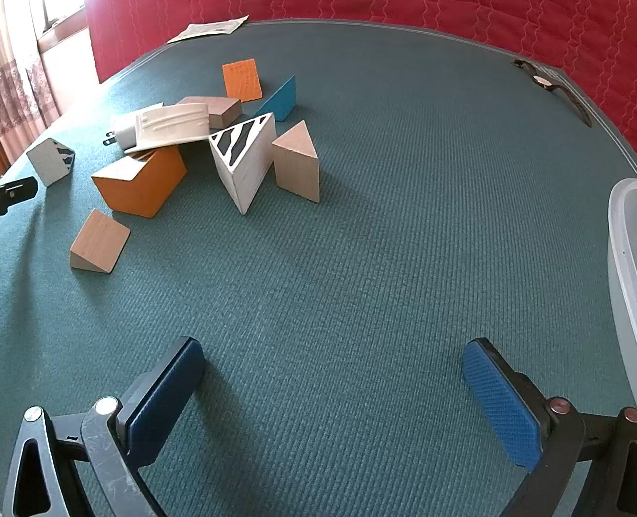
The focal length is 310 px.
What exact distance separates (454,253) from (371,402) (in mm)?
80

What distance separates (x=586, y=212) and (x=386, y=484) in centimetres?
21.1

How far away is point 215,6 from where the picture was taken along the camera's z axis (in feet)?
1.52

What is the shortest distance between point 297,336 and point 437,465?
7.4 cm

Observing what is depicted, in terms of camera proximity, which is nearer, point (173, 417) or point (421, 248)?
point (173, 417)

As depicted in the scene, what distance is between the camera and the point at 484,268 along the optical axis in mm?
131

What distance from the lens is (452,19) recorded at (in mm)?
395

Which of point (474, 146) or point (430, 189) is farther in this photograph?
point (474, 146)

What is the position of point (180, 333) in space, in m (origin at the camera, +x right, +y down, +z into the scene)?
(-0.059, 0.032, 0.118)

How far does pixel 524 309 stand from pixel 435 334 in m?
0.05

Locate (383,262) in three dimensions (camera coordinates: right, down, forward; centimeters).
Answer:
(2.9, 0.2, 13.6)

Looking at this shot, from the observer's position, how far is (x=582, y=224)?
147 millimetres

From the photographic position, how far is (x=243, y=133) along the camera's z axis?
0.15 metres

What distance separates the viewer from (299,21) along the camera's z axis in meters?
0.44

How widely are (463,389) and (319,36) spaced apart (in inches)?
18.12

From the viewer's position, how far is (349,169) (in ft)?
0.57

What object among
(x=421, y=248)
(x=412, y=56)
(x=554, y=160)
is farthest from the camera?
(x=412, y=56)

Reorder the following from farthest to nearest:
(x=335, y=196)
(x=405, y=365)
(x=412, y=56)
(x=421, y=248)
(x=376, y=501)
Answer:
1. (x=412, y=56)
2. (x=335, y=196)
3. (x=421, y=248)
4. (x=405, y=365)
5. (x=376, y=501)

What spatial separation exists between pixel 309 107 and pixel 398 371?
7.95 inches

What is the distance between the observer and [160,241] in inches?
5.83

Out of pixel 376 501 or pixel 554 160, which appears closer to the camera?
pixel 376 501

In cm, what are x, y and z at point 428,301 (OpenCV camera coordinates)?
(4.6, 1.8, 12.4)

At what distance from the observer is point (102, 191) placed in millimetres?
151
